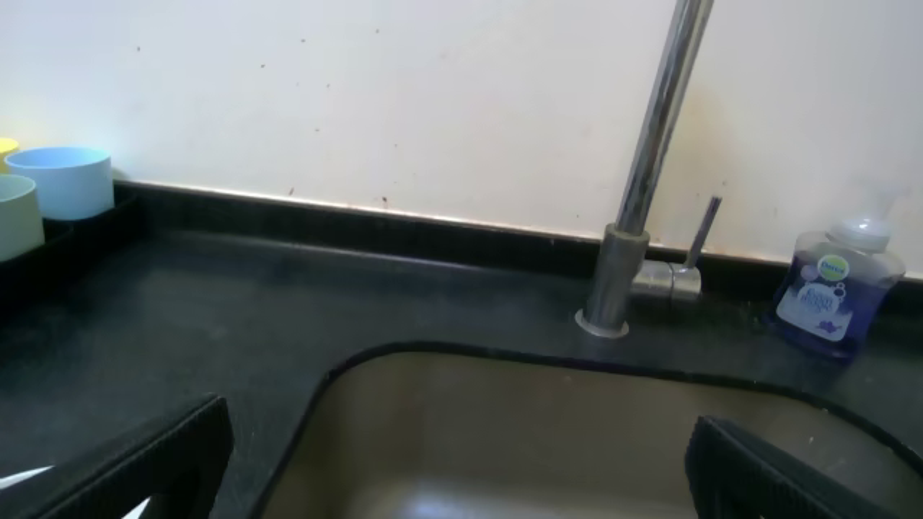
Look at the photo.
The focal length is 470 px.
> Does the faucet @ (656, 172) lie on the left-hand or right-hand side of the gripper?
right
